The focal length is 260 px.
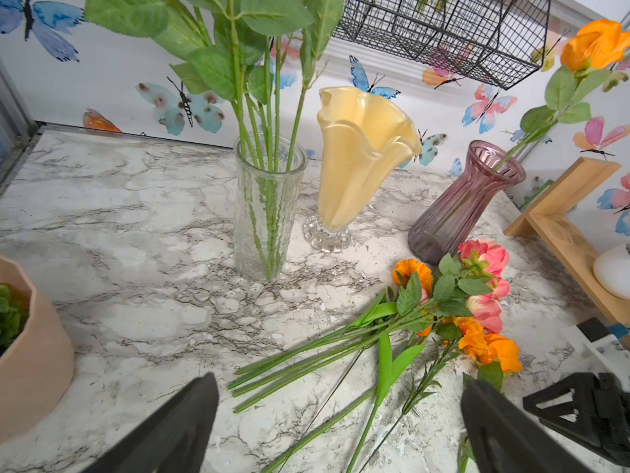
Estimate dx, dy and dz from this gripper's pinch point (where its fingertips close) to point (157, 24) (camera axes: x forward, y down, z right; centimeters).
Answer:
(11.9, -20.1, -12.6)

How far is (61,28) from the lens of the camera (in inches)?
17.46

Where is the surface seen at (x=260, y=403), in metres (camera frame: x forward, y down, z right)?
(0.321, 0.187, -0.064)

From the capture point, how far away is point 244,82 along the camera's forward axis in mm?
264

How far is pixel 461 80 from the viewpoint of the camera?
0.60 m

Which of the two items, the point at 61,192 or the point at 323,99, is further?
the point at 61,192

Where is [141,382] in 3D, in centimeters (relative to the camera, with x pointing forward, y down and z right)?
(31.2, 15.3, -19.2)

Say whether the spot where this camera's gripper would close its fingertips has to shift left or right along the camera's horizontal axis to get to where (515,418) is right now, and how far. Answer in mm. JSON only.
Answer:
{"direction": "right", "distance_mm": 45}

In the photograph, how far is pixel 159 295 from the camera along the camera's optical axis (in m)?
0.38

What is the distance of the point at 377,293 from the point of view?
1.481ft

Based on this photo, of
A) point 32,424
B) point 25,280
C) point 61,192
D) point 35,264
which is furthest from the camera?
point 61,192

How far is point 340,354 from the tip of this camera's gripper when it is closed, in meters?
0.29

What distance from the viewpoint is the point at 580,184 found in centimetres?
55.5

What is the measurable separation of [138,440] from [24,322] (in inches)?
10.38

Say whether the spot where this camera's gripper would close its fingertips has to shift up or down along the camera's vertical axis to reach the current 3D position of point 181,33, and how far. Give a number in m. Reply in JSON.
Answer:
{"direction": "up", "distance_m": 0.201}

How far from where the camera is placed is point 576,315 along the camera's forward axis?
1.735 ft

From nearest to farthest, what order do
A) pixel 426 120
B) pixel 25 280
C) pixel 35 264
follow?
1. pixel 25 280
2. pixel 35 264
3. pixel 426 120

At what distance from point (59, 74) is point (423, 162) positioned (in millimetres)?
781

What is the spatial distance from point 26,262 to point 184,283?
7.24 inches

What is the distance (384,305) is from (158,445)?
0.37m

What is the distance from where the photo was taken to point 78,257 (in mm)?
385

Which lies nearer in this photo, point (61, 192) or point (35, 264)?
point (35, 264)

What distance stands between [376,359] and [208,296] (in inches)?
10.12

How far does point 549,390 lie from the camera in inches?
11.58

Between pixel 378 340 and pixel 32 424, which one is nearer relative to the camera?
pixel 32 424

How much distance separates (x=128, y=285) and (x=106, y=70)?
0.36 metres

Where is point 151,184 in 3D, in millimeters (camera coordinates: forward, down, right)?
(489, -84, -281)
